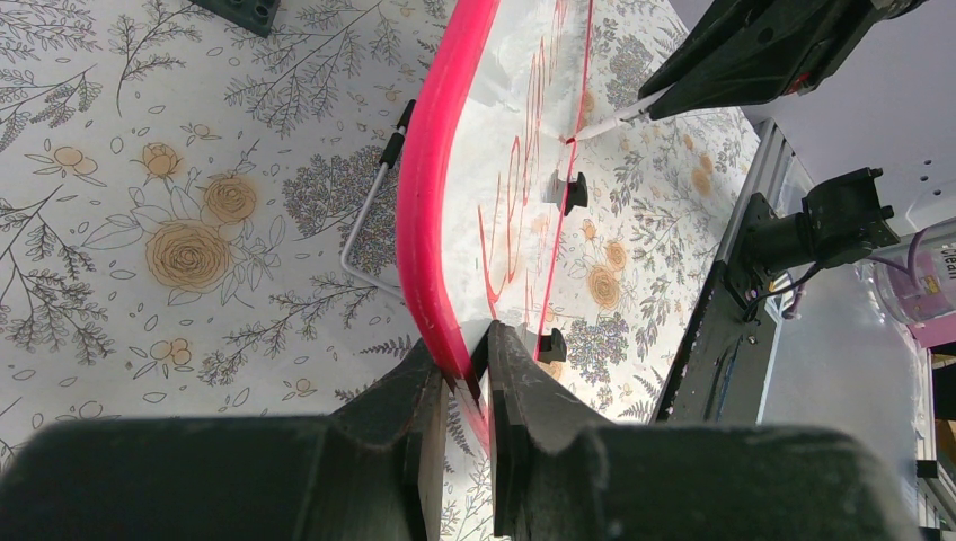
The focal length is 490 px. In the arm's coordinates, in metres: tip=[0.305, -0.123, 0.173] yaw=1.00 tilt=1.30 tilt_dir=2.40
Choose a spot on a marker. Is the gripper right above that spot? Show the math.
Marker: pixel (628, 113)
Spot straight below the gripper: (322, 395)
Gap right in the image ~ 0.145 m
Gap up in the image ~ 0.181 m
Image right, in the arm's axes = (cos(yaw), sin(yaw)) = (cos(1.00), sin(1.00)) = (0.540, 0.841)
Image up, in the arm's axes = (-sin(yaw), cos(yaw)) = (-0.841, 0.540)
Move = gap right * image right + gap up * image up = 0.145 * (0.540, 0.841) + 0.181 * (-0.841, 0.540) = (-0.074, 0.220) m
Goal = tip + move = (0.305, -0.123) + (-0.074, 0.220) = (0.231, 0.097) m
Distance to move = sqrt((-0.074)**2 + 0.220**2) = 0.232 m
Lined up (within 0.02 m)? 0.232 >= 0.02, so no
